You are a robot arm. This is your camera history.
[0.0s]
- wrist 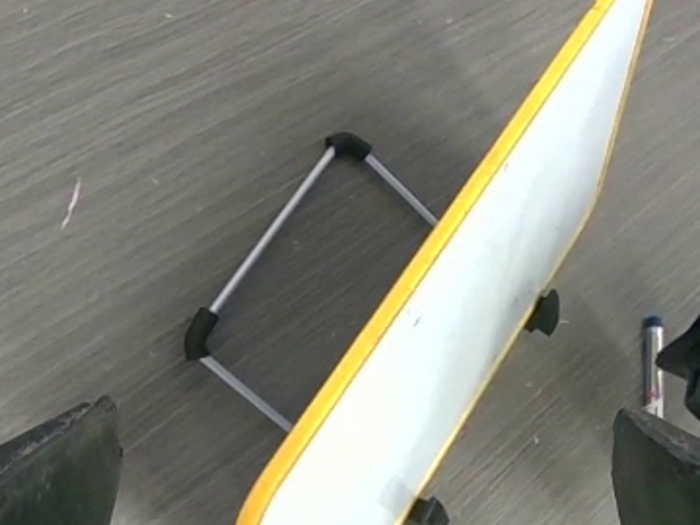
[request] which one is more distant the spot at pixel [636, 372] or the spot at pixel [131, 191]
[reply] The spot at pixel [636, 372].
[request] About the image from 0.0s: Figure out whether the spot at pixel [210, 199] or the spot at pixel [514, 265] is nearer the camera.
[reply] The spot at pixel [514, 265].
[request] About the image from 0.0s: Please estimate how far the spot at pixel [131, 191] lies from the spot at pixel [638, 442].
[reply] About 33.3 cm.
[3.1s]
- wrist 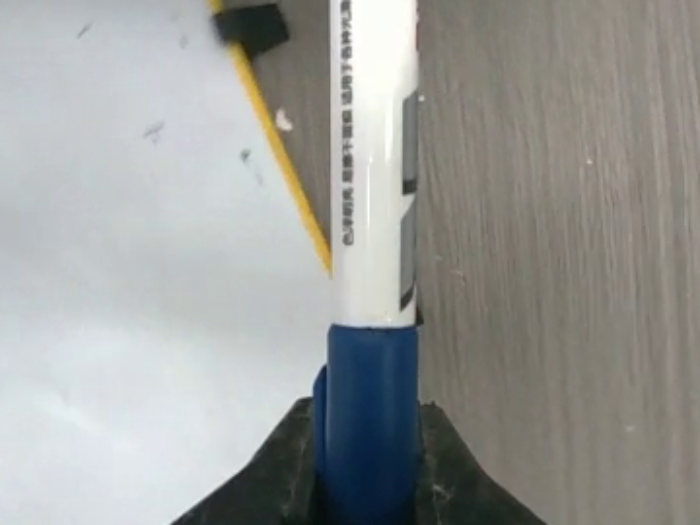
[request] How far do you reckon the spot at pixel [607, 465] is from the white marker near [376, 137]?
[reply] About 30.4 cm.
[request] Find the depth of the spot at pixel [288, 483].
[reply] About 10.0 cm.
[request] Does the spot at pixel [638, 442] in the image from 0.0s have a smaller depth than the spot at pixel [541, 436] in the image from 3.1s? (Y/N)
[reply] Y.
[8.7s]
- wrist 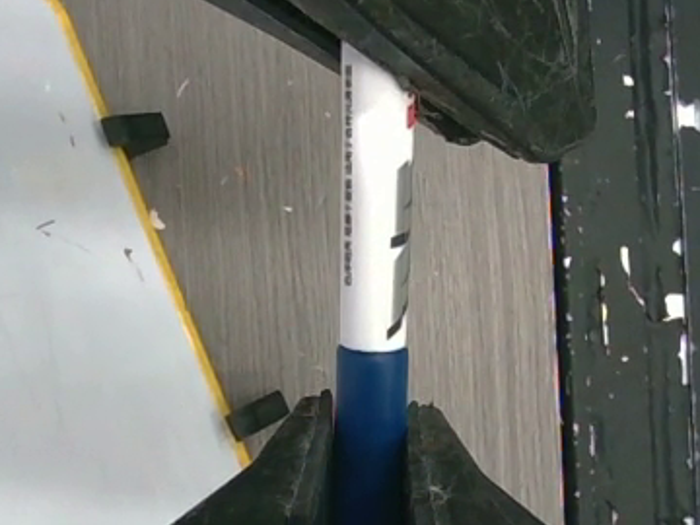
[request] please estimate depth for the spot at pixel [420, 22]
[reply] About 10.4 cm.
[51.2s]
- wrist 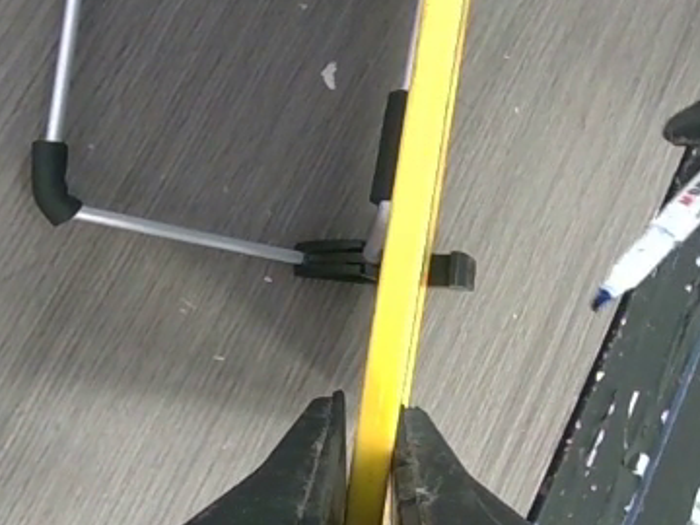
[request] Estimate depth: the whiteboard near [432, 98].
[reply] About 12.0 cm.
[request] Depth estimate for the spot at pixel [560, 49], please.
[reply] About 39.7 cm.
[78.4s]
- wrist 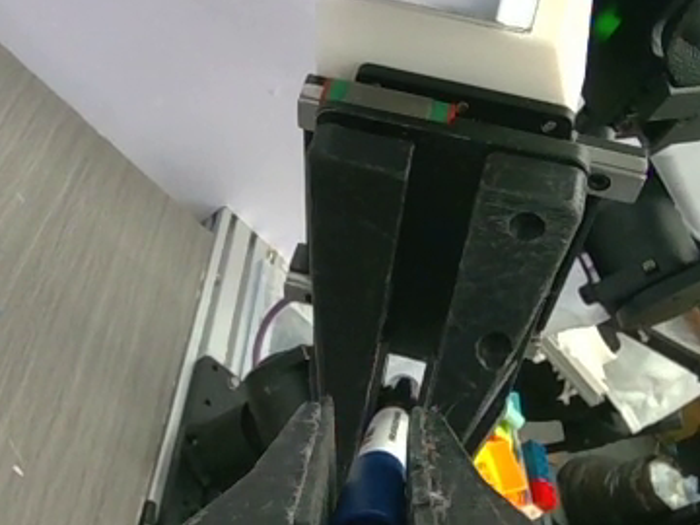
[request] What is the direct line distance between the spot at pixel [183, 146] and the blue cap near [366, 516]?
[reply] About 74.9 cm.
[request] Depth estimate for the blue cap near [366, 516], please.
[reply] About 11.5 cm.
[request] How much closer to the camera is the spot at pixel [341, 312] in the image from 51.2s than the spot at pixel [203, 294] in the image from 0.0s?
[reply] 9.1 cm.
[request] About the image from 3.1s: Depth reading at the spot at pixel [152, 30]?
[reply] About 34.5 cm.
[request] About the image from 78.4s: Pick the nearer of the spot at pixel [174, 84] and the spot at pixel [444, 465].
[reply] The spot at pixel [444, 465].
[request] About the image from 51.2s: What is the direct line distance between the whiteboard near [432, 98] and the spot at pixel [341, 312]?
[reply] About 21.9 cm.
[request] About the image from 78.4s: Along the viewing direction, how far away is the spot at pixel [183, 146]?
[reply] About 83.1 cm.
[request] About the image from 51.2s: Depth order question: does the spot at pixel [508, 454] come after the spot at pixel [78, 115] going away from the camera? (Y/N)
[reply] Y.
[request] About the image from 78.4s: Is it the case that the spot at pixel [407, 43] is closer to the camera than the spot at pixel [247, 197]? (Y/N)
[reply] Y.
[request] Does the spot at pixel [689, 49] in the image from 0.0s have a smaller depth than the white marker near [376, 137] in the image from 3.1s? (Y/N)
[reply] N.
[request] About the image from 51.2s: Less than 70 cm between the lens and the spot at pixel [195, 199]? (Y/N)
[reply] Y.
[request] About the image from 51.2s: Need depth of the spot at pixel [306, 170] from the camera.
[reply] About 32.6 cm.
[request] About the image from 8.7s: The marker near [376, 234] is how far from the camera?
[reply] About 12.0 cm.
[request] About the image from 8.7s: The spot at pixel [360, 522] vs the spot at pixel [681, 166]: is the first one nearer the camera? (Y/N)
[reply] Y.
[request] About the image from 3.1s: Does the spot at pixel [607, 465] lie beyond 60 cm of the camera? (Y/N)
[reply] N.
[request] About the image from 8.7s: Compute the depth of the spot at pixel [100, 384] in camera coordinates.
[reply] About 33.5 cm.
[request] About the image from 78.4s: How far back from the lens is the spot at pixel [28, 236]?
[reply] About 64.8 cm.
